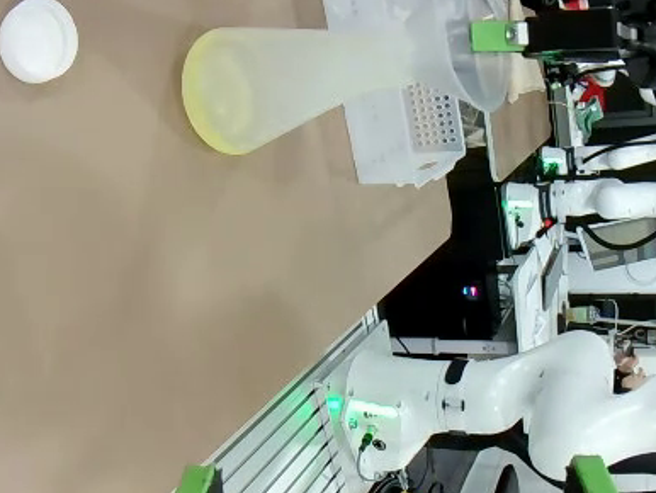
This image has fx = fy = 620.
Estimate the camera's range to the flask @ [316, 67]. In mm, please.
422mm
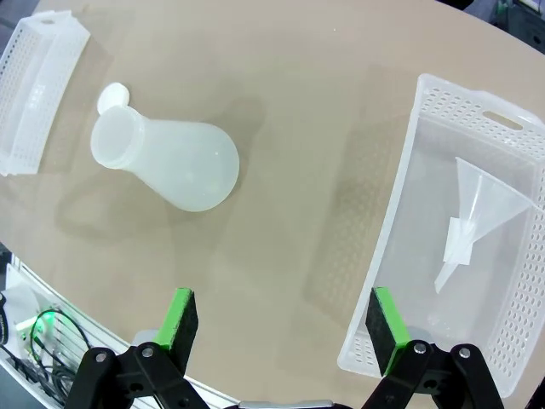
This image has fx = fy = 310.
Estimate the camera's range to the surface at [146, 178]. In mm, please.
251mm
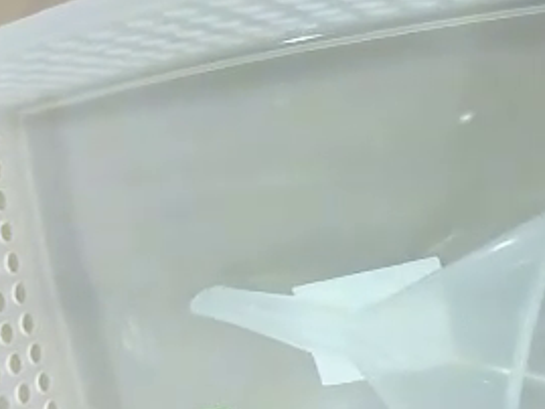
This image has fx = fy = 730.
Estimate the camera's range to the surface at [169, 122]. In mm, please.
252mm
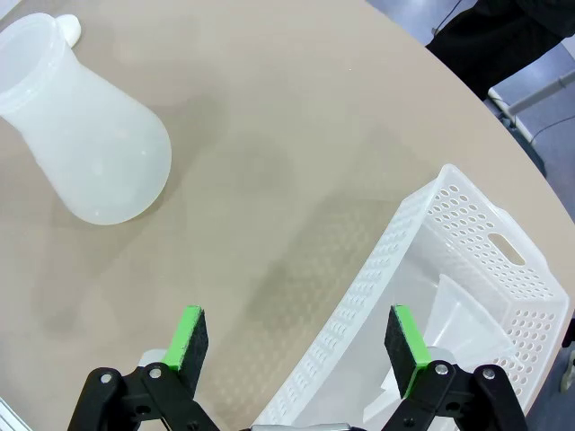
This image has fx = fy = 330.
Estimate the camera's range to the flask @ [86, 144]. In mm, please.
148mm
